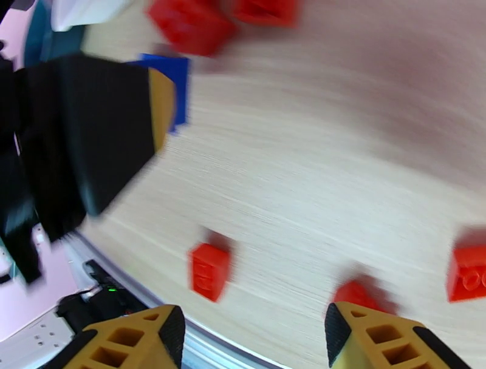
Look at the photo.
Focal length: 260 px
Does the end effector need a leftward or rightward shift to align with the small red brick near (209,271)? Tell me briefly. Answer: Left, I think.
Estimate the distance from the fingertips to the blurry red brick near (359,295). (Unit: cm) Tell me briefly. Answer: Around 10.1 centimetres to the blurry red brick near (359,295).
